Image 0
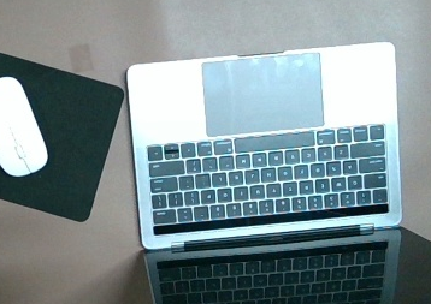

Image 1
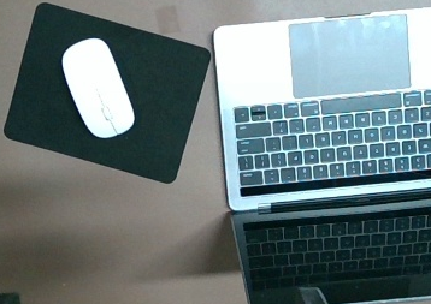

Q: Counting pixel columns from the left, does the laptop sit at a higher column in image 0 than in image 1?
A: No.
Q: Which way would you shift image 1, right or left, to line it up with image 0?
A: Left.
